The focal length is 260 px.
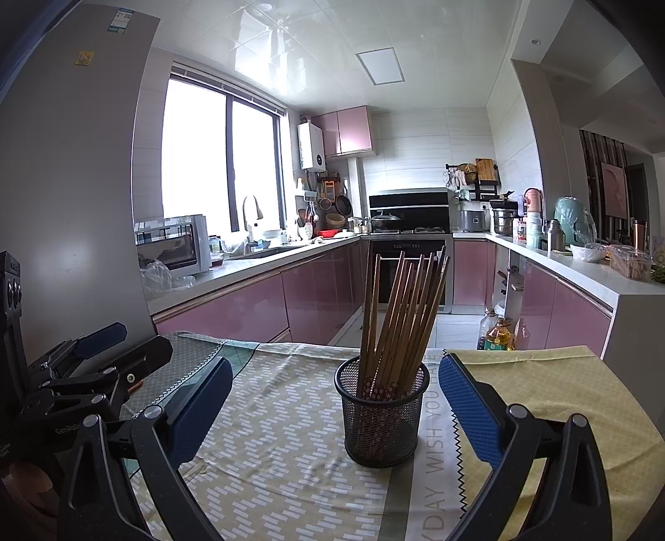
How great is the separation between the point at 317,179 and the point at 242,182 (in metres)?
1.046

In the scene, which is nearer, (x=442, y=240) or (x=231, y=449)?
(x=231, y=449)

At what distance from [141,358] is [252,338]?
3.230 ft

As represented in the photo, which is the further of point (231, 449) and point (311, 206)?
point (311, 206)

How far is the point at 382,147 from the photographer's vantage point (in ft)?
8.555

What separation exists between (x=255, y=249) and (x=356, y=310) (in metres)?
1.148

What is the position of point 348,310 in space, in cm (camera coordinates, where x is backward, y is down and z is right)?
(-224.9, 19.9, 12.9)

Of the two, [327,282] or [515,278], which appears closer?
[515,278]

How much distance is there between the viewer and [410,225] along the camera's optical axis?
256.4 cm

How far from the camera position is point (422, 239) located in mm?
2241

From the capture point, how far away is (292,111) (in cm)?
221.3

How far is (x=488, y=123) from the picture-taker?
6.728 ft

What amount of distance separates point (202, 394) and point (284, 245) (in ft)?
6.676

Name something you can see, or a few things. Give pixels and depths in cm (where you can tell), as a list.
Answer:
- black wire-mesh holder (382, 414)
- grey refrigerator (75, 145)
- tablecloth (282, 420): 29.5 cm
- cloth-covered counter (561, 399)

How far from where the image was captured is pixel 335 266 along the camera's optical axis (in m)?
1.964

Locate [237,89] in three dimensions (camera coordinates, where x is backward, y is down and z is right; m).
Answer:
(-1.525, -1.639, -0.797)

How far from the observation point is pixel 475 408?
7.7cm

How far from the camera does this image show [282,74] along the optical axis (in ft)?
5.059
